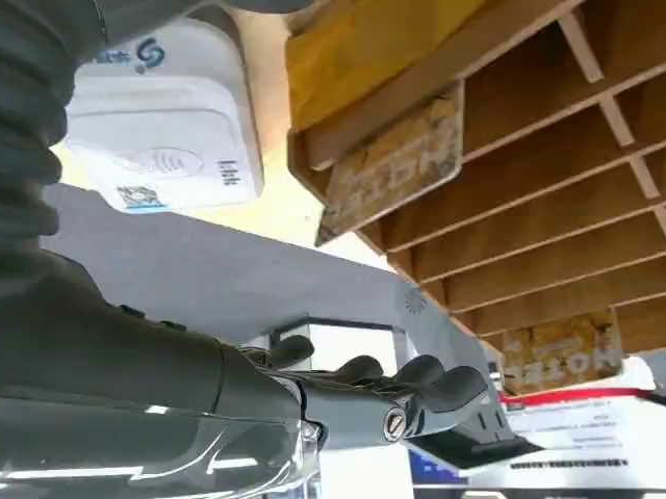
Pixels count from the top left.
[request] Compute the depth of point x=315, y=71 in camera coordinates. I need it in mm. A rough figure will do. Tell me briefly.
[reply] About 176 mm.
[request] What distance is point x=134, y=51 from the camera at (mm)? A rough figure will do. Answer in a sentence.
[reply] The camera is 173 mm from point x=134, y=51.
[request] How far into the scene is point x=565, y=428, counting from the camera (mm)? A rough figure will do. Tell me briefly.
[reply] Somewhere near 6672 mm.
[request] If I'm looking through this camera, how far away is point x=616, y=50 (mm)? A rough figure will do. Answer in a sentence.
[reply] The depth is 120 mm.
